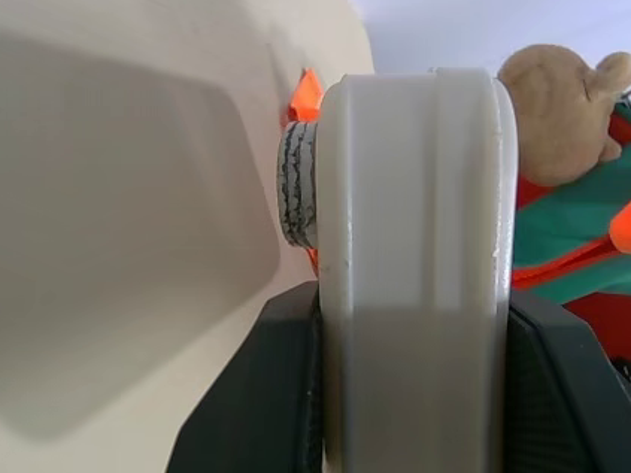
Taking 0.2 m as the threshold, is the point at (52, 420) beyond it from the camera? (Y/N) N
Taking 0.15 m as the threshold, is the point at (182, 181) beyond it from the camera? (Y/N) Y
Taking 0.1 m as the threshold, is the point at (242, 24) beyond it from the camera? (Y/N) Y
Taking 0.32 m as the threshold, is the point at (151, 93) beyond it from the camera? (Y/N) N
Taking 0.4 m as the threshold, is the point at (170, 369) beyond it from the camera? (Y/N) N
